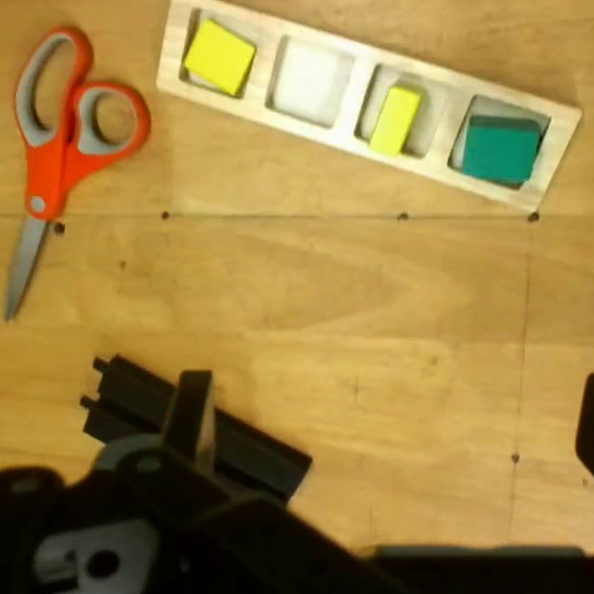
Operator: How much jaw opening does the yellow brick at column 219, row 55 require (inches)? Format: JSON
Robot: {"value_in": 1.3}
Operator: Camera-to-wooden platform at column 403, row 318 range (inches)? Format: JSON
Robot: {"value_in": 16.0}
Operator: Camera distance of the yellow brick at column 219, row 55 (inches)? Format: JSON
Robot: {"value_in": 14.3}
